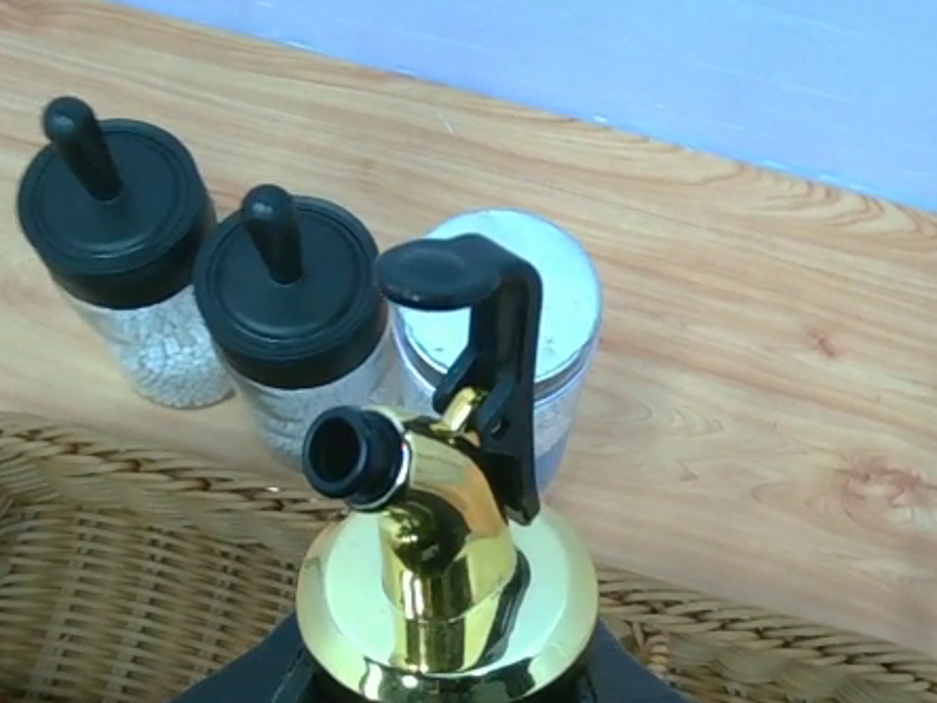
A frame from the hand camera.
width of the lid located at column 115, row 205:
0.063 m
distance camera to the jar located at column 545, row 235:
0.255 m
